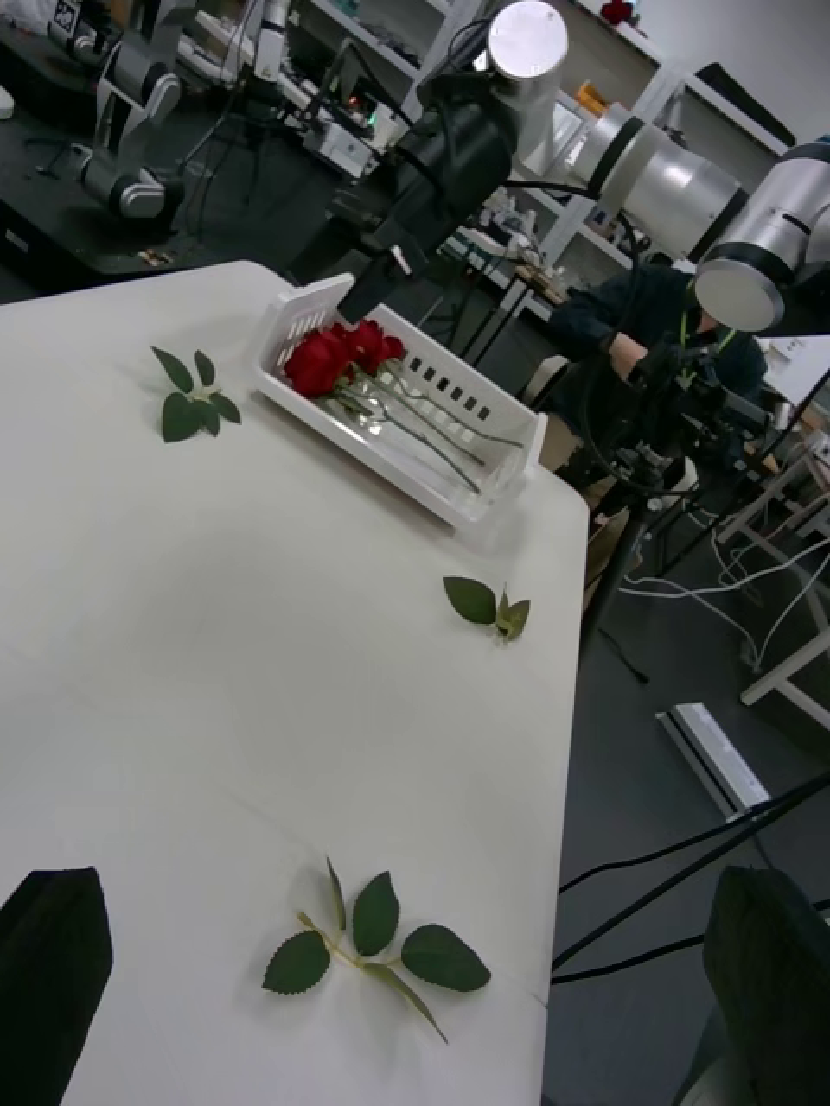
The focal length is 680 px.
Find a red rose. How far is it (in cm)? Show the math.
Pixel: (319, 363)
Edge pixels: (301, 341), (339, 379)
Size in pixels = sqrt((339 - 301)**2 + (379 - 341)**2) = 54 px
Real size ~ 7.0 cm
Depth = focal length * real size / size in pixels = 680 * 7.0 / 54 = 88.1 cm
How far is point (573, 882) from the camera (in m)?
1.59
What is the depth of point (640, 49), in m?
4.86
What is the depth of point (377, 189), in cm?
55.7
